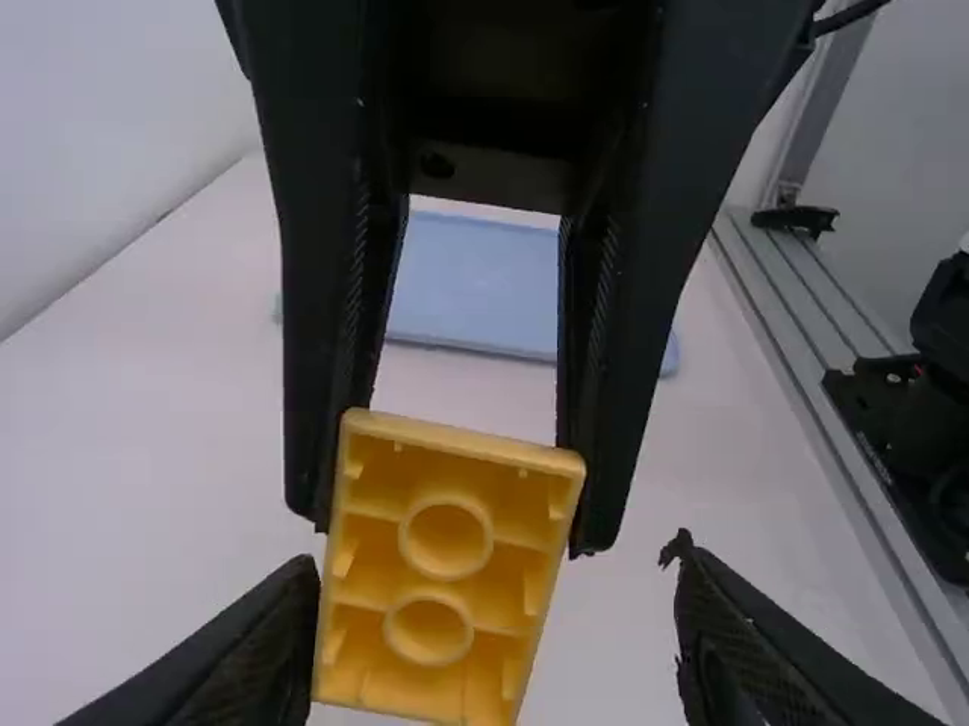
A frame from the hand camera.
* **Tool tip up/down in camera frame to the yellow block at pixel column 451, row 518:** up
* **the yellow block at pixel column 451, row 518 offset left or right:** 0.7 cm to the left
